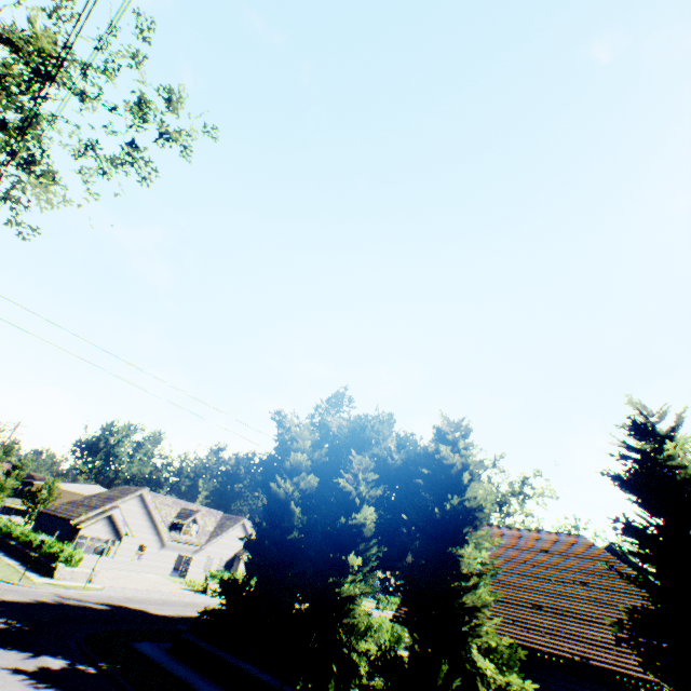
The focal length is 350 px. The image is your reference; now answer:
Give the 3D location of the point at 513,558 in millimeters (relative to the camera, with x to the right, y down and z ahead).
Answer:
(7661, 9730, 15766)

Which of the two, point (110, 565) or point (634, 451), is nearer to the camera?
point (634, 451)

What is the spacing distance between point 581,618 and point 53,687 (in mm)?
17039

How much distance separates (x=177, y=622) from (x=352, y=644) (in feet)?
47.0

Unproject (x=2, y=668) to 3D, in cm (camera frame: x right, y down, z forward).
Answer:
(-1053, 994, 1062)

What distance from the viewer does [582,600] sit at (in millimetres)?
12805

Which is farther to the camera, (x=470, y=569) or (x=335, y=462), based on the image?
(x=335, y=462)

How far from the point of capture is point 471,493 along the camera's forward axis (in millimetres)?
12273

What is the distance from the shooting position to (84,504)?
121ft

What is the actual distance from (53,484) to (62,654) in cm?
5519

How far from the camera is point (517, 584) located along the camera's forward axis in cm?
1422

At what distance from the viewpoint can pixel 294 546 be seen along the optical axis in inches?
627

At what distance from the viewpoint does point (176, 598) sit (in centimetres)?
2692

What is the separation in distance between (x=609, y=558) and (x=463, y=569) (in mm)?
7721

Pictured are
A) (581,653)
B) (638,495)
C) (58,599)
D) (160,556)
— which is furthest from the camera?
(160,556)

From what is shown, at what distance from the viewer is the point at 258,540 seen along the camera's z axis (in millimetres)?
16328

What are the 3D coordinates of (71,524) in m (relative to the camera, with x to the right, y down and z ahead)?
(-25.89, 16.91, 32.69)

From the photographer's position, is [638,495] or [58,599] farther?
[58,599]

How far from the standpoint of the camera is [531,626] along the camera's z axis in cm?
1220

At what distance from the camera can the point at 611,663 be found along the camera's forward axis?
10438 millimetres

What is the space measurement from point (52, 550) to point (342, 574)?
88.1ft

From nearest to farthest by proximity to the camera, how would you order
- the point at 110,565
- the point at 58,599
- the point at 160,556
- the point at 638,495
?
the point at 638,495
the point at 58,599
the point at 110,565
the point at 160,556

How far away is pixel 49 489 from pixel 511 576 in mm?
66842
